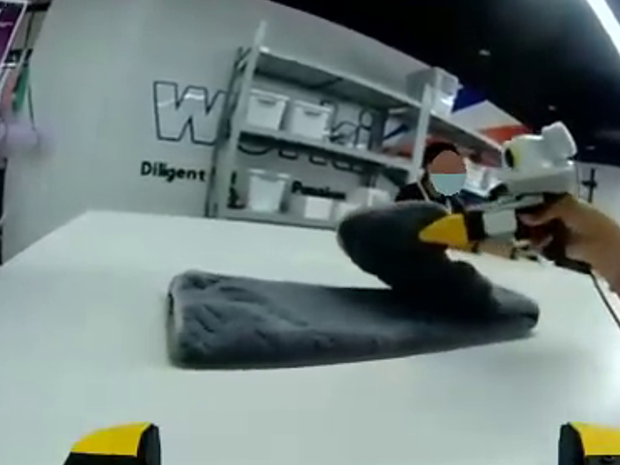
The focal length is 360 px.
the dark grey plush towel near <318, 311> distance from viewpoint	1.0 feet
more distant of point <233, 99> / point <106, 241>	Point <233, 99>
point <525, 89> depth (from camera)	11.4 feet
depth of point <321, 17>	9.5 feet
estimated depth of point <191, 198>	8.9 feet
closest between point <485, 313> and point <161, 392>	Point <161, 392>
